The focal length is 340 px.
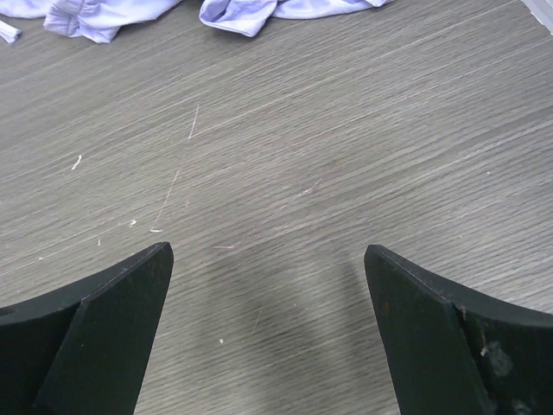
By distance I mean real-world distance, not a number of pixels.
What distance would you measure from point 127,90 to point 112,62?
0.035 metres

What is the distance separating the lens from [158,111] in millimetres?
248

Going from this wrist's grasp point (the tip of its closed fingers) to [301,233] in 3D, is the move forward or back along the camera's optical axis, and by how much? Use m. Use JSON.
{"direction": "forward", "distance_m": 0.049}

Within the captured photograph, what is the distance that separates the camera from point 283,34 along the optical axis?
0.252 metres

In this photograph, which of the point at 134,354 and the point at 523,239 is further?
the point at 523,239

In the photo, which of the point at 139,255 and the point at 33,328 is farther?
the point at 139,255

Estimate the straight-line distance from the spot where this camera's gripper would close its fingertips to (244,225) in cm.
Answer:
6.0

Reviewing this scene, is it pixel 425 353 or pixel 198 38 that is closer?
pixel 425 353

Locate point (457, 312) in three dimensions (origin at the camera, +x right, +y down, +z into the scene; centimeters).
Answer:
(4.2, 2.3, 7.7)

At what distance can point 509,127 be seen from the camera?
0.649ft

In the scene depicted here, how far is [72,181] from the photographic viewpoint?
9.51 inches

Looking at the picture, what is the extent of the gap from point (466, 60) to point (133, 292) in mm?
237

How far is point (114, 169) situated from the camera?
0.238 metres

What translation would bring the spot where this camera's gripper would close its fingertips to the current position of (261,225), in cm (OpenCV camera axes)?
(-0.4, -1.0, 5.5)

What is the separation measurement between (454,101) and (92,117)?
0.840 ft

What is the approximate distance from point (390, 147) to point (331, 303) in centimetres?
10.1

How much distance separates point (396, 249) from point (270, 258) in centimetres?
7.1

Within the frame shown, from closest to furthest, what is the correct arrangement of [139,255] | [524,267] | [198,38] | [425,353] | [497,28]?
[425,353]
[139,255]
[524,267]
[497,28]
[198,38]

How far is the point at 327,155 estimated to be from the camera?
8.36 inches

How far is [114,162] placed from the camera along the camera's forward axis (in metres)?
0.240

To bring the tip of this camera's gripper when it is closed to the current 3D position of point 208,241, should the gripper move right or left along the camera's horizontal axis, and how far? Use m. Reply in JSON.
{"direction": "left", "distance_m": 0.036}

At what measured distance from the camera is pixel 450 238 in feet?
0.601

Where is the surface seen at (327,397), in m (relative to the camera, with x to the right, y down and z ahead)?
(0.028, 0.093, 0.168)

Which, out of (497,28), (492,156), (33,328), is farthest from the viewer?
(497,28)

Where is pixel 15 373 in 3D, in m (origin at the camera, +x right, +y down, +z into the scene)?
(-0.047, 0.029, 0.061)

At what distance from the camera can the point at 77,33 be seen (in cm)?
29.0

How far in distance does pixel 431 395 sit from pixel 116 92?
27.7 centimetres
